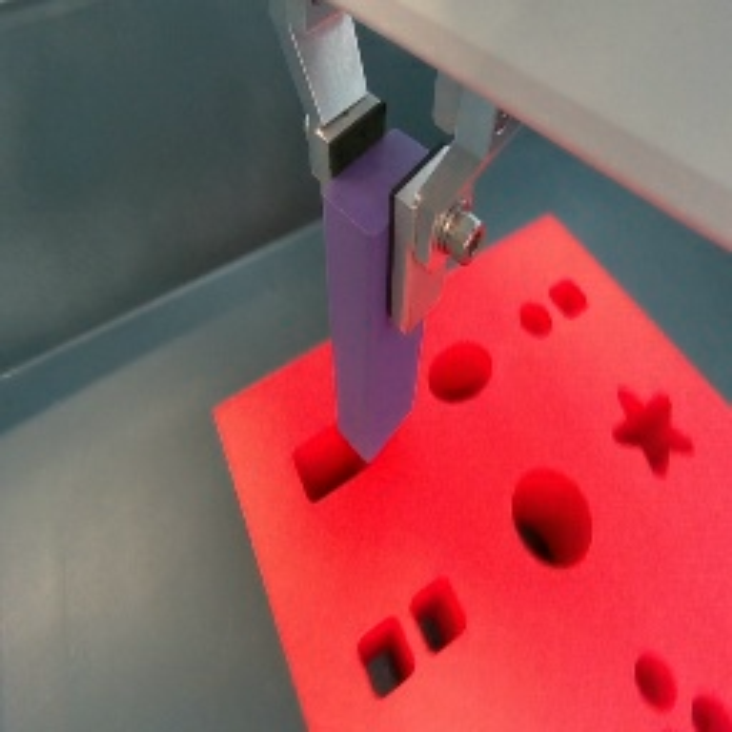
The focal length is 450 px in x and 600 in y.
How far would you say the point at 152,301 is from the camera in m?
0.325

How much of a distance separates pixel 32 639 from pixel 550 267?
12.56 inches

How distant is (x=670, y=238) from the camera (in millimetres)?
346

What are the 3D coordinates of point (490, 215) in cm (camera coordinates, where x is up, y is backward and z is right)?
(9.1, -36.1, 10.7)

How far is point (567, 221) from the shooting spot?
1.170 feet

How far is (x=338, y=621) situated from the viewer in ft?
0.590

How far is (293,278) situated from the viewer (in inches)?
13.14

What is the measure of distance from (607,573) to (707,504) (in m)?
0.057

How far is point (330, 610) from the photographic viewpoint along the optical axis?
18.2 centimetres

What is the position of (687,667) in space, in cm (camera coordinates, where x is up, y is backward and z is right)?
(-8.7, -16.9, 12.6)

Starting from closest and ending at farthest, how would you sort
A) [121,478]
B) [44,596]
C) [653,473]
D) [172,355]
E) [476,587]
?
[476,587], [653,473], [44,596], [121,478], [172,355]

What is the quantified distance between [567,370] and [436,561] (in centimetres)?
10.6

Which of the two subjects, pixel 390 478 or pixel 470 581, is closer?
pixel 470 581

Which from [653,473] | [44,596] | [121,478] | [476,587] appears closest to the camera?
[476,587]

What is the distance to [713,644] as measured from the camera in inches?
6.80

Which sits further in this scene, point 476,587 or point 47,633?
point 47,633

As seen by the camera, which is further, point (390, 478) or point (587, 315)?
point (587, 315)

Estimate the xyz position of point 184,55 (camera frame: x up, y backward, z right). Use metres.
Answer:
(0.140, -0.267, -0.105)

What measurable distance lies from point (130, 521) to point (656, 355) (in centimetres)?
29.6

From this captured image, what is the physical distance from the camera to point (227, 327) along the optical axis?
0.314m

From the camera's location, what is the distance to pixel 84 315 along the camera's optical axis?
1.008 feet

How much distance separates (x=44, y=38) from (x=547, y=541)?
33.3cm

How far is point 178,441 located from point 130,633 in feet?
0.273
